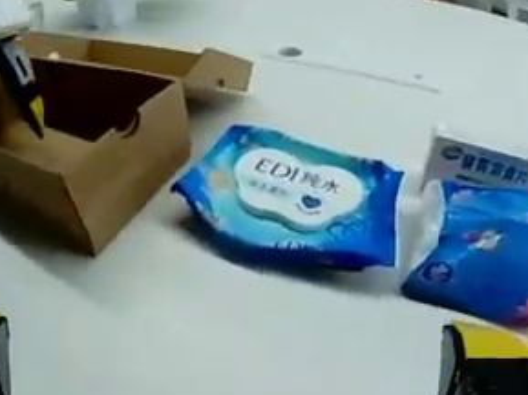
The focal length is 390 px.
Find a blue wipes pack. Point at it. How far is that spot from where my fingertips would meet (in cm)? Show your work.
Where the fingertips would meet: at (254, 302), depth ~ 12.8 cm
Blue wipes pack: at (280, 200), depth ~ 30.0 cm
Ahead = object depth - fingertip depth = 30.0 - 12.8 = 17.2 cm
Right of the fingertips ~ 3.4 cm
Down from the fingertips ~ -1.1 cm
Total distance = sqrt(ahead**2 + right**2 + down**2) = sqrt(17.2**2 + 3.4**2 + (-1.1)**2) = 17.6 cm
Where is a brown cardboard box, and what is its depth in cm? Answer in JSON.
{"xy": [114, 145], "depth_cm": 29.6}
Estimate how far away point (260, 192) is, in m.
0.309
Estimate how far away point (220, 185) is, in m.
0.322
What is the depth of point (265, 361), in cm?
22.2
